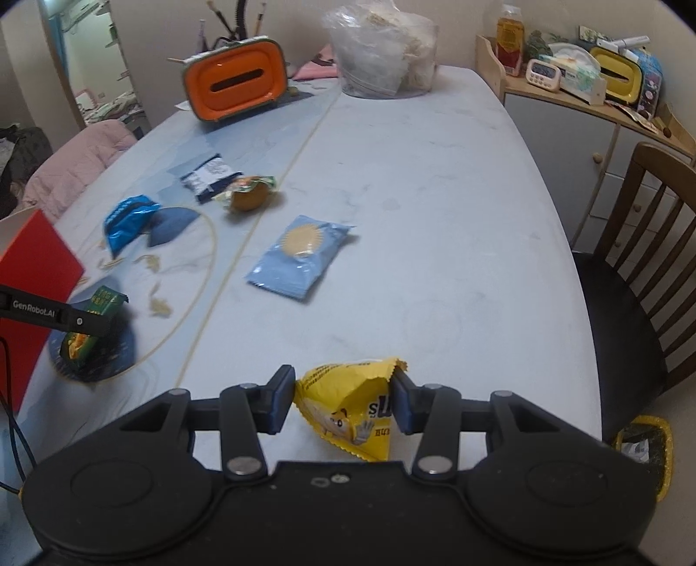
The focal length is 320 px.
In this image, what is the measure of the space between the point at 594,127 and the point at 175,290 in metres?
0.810

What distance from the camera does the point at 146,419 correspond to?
0.241 ft

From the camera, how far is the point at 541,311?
0.213 metres

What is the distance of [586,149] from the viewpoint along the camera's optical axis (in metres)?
0.513

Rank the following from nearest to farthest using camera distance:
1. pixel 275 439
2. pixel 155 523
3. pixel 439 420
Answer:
pixel 155 523 < pixel 439 420 < pixel 275 439

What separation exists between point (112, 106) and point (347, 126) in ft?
12.447

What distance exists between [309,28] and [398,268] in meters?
0.908

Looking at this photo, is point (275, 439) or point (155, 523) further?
point (275, 439)

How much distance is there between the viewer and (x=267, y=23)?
70.5 centimetres

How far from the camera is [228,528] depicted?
0.039 m

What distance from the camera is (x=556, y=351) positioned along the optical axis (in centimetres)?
19.2

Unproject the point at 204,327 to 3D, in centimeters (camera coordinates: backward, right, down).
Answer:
(-24.2, -11.0, 2.5)

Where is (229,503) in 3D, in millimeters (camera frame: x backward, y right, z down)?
(-45, -19, 36)

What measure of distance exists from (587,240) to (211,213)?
904mm

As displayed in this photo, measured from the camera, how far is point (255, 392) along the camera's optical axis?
0.339ft

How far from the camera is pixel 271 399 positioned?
0.339 feet

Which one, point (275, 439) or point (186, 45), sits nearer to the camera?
point (275, 439)

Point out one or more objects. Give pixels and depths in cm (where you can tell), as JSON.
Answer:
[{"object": "green packet", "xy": [107, 300], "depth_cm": 23.2}, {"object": "wooden chair", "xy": [622, 319]}, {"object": "orange tissue box", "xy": [237, 82], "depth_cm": 46.7}, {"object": "yellow candy bag", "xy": [348, 404], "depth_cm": 11.8}, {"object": "clear plastic bag", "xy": [382, 52]}, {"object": "table", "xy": [435, 217], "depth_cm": 28.8}]
